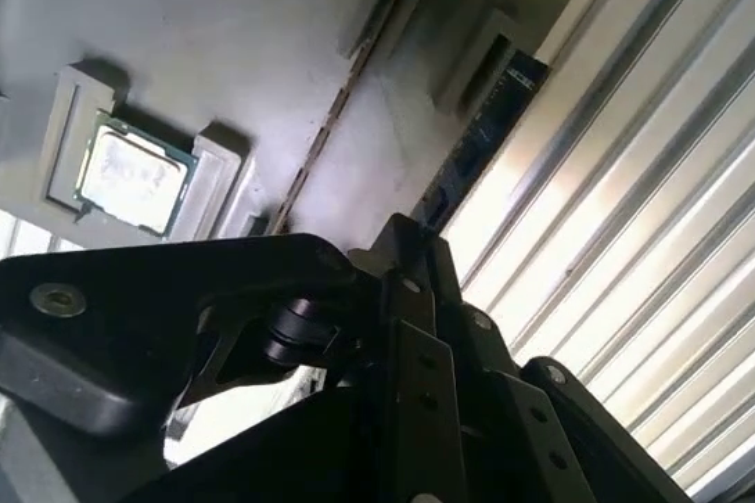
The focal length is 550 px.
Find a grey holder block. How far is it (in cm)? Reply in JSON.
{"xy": [496, 40], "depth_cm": 18.6}
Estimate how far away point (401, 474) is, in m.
0.07
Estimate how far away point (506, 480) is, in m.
0.08
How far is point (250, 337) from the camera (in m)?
0.10
